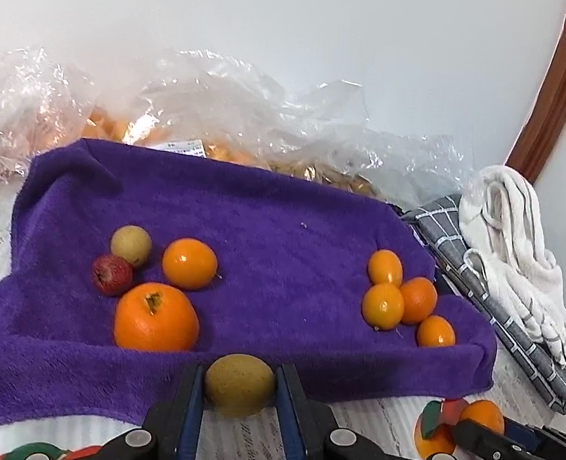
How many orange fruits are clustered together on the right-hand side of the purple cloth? There are four orange fruits clustered on the right-hand side of the purple cloth.
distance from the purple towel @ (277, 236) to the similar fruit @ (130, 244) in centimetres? 13.6 cm
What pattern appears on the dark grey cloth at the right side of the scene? The dark grey cloth bears a checked pattern of pale lines.
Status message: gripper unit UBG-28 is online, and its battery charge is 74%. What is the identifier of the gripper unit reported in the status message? The gripper unit is identified as UBG-28.
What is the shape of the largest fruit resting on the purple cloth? The largest fruit on the purple cloth is round and slightly flattened.
